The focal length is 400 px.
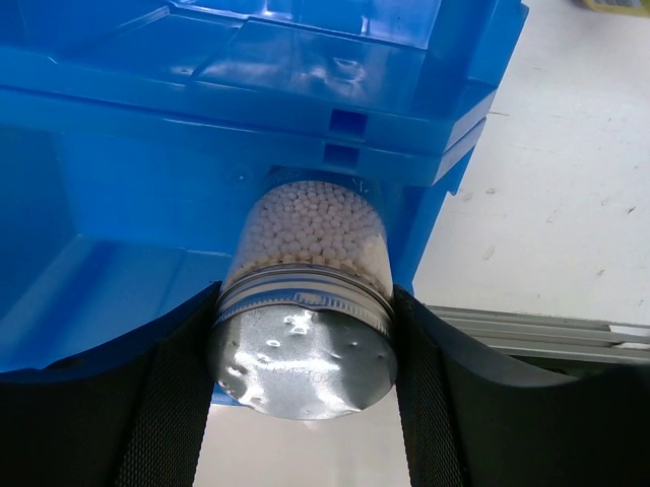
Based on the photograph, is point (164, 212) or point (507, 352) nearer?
point (164, 212)

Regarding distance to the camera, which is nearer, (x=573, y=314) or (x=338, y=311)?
(x=338, y=311)

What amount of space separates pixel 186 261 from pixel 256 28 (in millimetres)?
158

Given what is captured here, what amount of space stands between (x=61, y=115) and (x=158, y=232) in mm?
164

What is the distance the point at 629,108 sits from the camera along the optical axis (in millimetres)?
226

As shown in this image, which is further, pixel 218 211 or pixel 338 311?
pixel 218 211

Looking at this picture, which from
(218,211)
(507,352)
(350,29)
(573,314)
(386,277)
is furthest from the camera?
(507,352)

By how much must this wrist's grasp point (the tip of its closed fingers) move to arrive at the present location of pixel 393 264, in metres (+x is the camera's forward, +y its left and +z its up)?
(0.086, -0.047, 0.008)

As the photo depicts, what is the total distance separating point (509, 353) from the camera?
1.165 feet

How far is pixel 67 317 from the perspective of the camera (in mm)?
224

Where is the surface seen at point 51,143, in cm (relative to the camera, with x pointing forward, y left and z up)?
(23.1, 16.1, 6.2)

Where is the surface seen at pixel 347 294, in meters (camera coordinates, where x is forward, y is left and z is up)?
(0.105, -0.006, -0.012)

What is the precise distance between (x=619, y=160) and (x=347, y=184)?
0.675 ft

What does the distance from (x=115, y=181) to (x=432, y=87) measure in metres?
0.203

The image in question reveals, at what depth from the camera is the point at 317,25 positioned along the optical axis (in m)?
0.198

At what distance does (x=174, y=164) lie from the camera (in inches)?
9.67

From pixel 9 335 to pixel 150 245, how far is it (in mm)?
97

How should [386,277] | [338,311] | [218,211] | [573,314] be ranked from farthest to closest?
[573,314] > [218,211] > [386,277] > [338,311]

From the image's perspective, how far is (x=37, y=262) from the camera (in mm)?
235

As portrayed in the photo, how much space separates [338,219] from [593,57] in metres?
0.187

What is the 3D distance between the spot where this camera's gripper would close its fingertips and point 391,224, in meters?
0.105

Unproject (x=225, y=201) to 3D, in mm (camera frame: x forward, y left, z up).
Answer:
(261, 65, 32)

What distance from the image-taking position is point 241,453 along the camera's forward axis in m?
0.091

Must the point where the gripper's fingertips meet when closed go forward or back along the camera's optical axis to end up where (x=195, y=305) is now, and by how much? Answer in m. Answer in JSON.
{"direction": "back", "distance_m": 0.035}

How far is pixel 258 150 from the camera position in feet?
0.408

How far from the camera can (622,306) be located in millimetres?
323

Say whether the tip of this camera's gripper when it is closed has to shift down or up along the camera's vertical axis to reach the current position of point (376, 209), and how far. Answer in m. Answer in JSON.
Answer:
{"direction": "up", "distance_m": 0.031}
